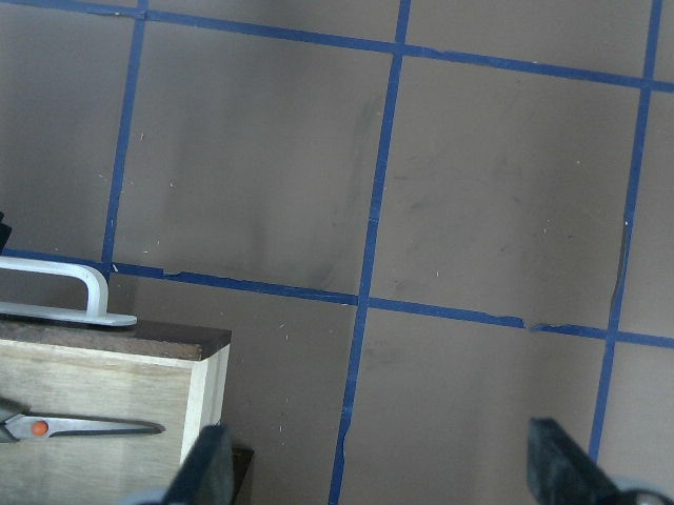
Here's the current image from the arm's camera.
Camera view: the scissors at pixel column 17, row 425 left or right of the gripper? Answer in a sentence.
To reach the scissors at pixel column 17, row 425, the hand has to go left.
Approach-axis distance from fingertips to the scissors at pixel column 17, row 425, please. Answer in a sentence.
In the pointing direction, the distance still to close between the jaws and the scissors at pixel column 17, row 425 is 6.1 inches.
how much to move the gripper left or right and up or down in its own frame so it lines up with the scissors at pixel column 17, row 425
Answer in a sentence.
In the gripper frame, pointing the fingers straight at the scissors at pixel column 17, row 425 calls for a shift of 9.0 inches left and 2.9 inches down.
